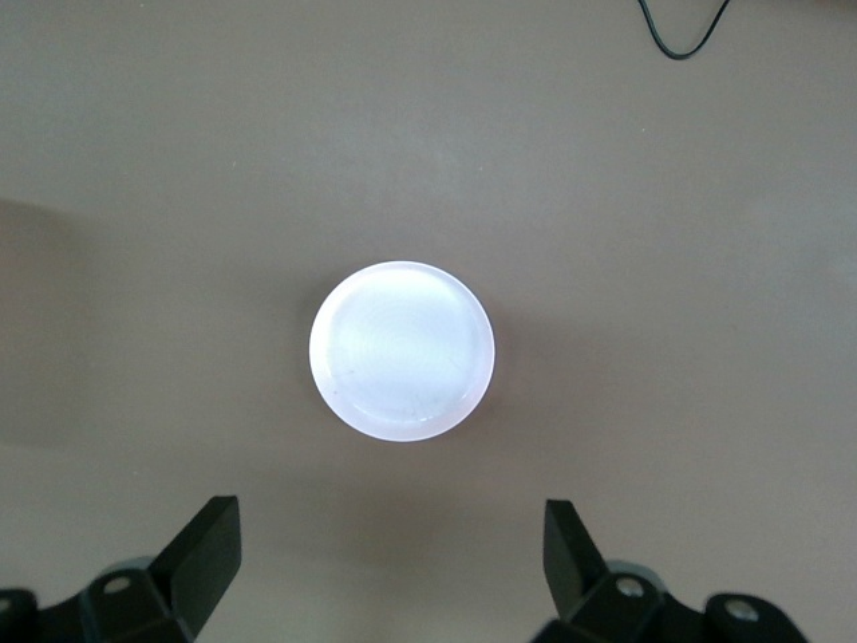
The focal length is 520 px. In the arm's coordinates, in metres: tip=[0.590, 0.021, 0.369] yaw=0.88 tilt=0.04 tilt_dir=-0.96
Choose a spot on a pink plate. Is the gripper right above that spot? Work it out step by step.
Pink plate: pixel (402, 348)
Where the gripper would land: (421, 327)
Error right in the image ≈ -0.020 m
Error up in the image ≈ -0.022 m
Image right, in the arm's axes = (cos(yaw), sin(yaw)) = (cos(0.88), sin(0.88)) = (0.637, 0.771)
Image up, in the arm's axes = (-sin(yaw), cos(yaw)) = (-0.771, 0.637)
Move = error right × image right + error up × image up = -0.020 × (0.637, 0.771) + (-0.022) × (-0.771, 0.637) = (0.004, -0.029) m
Target = tip + move = (0.590, 0.021) + (0.004, -0.029) = (0.594, -0.008) m
Length of the move = √(0.004² + (-0.029)²) = 0.029 m
Lined up (within 0.02 m)? 0.029 ≥ 0.02, so no
